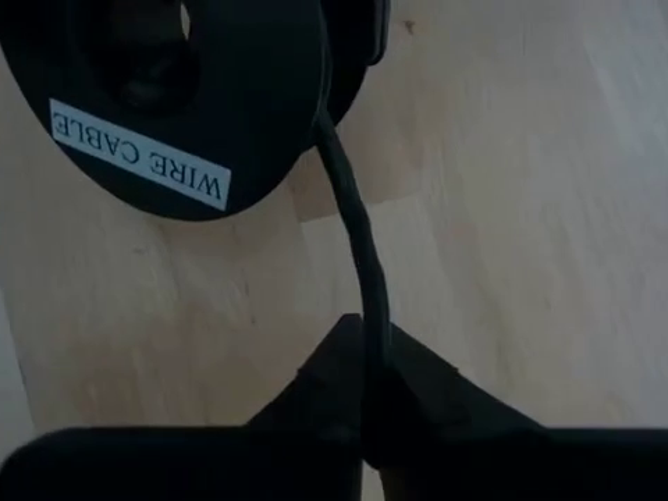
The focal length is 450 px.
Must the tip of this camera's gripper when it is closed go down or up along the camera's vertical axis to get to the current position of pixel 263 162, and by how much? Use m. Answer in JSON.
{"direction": "up", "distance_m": 0.035}

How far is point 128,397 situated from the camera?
0.416 ft

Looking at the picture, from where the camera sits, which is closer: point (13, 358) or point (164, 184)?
point (164, 184)

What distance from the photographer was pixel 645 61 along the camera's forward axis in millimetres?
191

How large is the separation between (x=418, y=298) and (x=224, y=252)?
0.065 m

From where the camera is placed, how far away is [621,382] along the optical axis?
16.7 centimetres

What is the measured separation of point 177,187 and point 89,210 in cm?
6.3

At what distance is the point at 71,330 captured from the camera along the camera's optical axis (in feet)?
0.412

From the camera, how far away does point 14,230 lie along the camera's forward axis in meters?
0.125

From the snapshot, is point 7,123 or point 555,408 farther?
point 555,408

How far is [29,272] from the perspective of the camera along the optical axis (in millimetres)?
125

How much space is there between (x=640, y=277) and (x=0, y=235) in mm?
219

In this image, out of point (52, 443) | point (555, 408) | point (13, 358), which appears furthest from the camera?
point (555, 408)

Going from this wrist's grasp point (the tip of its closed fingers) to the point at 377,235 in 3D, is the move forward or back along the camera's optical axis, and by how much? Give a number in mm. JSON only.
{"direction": "forward", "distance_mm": 43}

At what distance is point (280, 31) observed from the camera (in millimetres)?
69

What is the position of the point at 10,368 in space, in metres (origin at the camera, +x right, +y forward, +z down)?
(-0.089, 0.121, 0.032)

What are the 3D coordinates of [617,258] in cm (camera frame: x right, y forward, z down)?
(10.8, 17.4, 0.3)

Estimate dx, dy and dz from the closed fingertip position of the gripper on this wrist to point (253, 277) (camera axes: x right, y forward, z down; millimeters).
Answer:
(-32, 31, -11)

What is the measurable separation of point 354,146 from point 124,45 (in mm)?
86

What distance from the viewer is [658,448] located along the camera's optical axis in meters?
0.036

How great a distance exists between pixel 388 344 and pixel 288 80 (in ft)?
0.163

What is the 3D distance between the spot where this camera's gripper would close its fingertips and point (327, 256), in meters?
0.042

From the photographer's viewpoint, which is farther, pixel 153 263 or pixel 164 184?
pixel 153 263

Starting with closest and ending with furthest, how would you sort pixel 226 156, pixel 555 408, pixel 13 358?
pixel 226 156, pixel 13 358, pixel 555 408

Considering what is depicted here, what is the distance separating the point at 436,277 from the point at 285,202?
5.7 centimetres

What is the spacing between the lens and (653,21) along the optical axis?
195mm

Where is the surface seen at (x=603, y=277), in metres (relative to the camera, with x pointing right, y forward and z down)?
(0.101, 0.171, 0.010)
